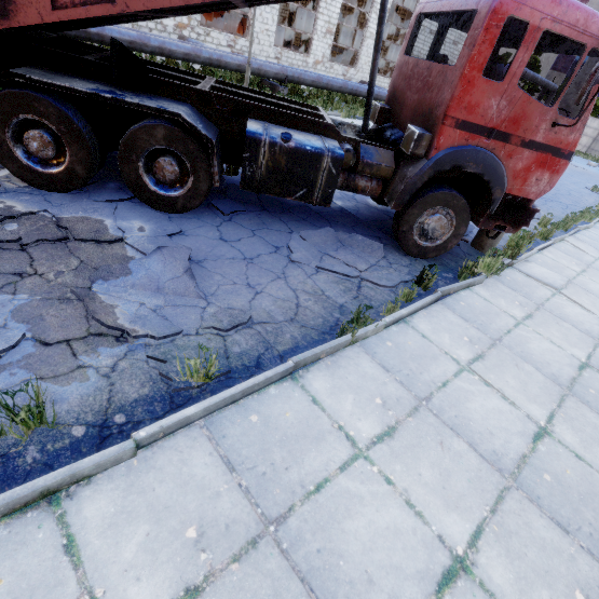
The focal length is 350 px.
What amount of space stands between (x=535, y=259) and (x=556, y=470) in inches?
241

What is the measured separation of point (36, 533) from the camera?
204 centimetres

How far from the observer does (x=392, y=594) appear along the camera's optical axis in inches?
84.5

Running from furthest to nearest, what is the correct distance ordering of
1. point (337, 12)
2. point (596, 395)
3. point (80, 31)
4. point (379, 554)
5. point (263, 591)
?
1. point (337, 12)
2. point (80, 31)
3. point (596, 395)
4. point (379, 554)
5. point (263, 591)

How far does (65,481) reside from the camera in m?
2.21

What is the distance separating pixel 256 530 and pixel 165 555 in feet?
1.85

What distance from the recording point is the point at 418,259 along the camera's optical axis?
251 inches

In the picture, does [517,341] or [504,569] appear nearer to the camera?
[504,569]

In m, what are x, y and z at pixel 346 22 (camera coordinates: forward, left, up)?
(30.63, -4.13, 23.77)

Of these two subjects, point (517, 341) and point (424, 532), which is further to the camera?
point (517, 341)

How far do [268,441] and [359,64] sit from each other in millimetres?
28671

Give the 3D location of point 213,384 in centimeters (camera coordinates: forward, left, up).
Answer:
(316, 79, -79)

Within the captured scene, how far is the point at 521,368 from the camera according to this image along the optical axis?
4.38 meters

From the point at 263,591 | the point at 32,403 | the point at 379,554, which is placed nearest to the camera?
the point at 263,591

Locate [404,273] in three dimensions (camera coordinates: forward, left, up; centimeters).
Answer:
(579, -177, 43)

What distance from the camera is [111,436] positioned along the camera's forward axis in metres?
2.59

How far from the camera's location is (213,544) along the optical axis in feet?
7.12

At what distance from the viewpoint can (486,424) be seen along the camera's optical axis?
138 inches

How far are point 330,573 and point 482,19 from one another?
597cm

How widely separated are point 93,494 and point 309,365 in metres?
2.07

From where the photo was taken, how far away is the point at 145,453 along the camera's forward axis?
8.33ft

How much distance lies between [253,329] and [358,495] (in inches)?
78.0
